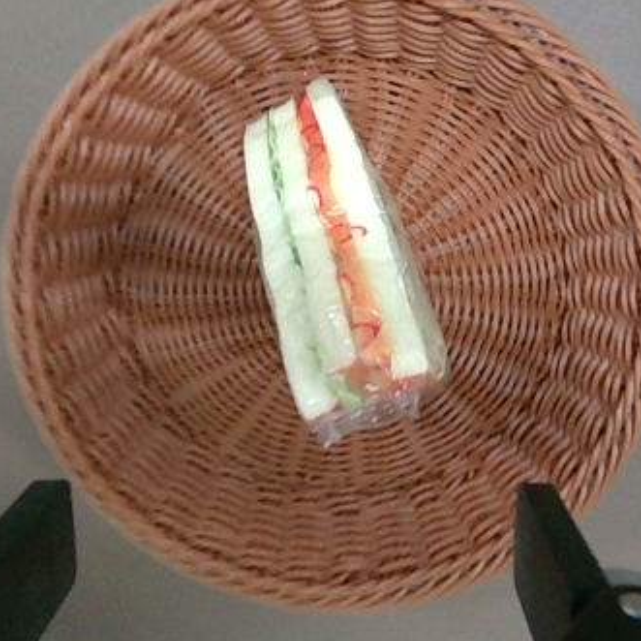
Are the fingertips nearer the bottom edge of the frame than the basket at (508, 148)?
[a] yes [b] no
a
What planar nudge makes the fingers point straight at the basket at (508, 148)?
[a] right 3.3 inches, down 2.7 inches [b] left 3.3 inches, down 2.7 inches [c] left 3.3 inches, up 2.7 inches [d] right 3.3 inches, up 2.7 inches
d
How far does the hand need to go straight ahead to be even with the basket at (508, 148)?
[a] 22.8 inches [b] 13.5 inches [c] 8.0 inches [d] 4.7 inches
c
